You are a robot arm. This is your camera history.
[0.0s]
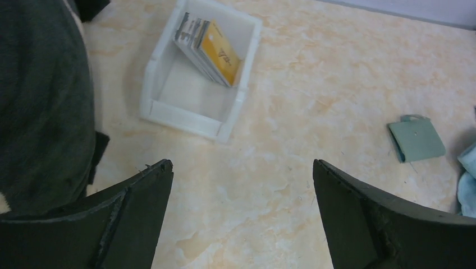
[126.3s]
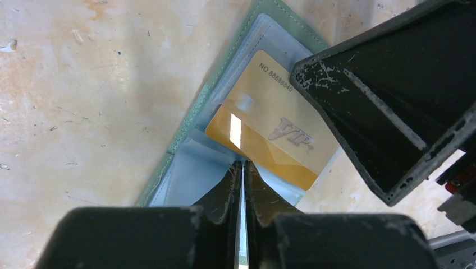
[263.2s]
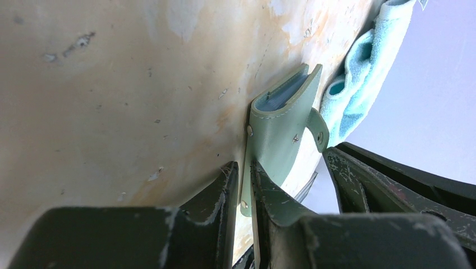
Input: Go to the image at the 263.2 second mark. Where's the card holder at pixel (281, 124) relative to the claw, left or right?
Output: Right
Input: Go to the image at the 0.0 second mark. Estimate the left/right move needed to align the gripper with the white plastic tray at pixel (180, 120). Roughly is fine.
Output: Left 3 inches
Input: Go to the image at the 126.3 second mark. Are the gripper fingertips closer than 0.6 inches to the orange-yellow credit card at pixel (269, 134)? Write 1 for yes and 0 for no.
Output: 0
